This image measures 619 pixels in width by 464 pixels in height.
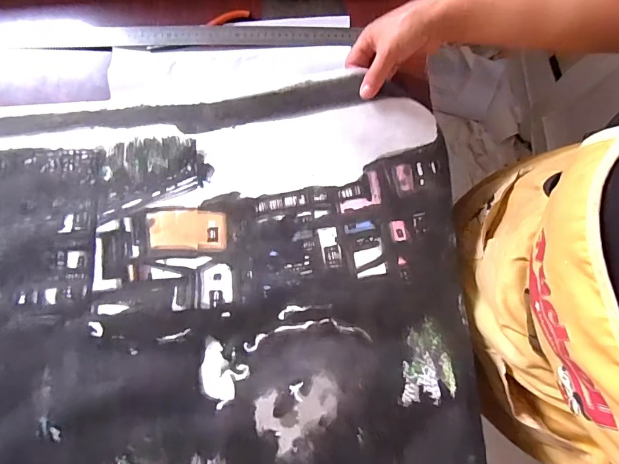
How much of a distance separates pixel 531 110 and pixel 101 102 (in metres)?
1.168

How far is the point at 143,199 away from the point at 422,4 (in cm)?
41.9

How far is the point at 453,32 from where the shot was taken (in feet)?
1.333

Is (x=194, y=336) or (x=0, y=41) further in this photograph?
(x=0, y=41)

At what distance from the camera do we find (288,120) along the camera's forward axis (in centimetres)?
51.6

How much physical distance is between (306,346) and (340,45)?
0.405 meters

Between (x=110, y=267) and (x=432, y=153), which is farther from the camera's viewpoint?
(x=110, y=267)

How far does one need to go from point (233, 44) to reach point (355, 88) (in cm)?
20.7

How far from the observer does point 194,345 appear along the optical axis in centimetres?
50.6

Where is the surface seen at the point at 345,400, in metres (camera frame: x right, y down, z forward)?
(0.044, 0.195, 0.475)

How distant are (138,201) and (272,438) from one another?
0.340 metres

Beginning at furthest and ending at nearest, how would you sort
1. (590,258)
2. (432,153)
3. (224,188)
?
(224,188) → (432,153) → (590,258)

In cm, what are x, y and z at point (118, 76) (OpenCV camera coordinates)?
(-26.9, -22.3, 56.1)

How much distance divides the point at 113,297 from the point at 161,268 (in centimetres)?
6.8

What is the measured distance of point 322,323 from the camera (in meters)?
0.491

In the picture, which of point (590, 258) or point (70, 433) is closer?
point (590, 258)

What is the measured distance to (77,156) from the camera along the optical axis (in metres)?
0.551

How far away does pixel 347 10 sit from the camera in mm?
553

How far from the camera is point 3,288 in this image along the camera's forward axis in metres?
0.533

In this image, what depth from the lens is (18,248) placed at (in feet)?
1.763

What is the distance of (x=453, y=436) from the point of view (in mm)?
447

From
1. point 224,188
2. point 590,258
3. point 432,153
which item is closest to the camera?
point 590,258

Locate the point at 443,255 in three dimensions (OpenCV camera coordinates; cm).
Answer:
(16.7, 2.8, 48.3)
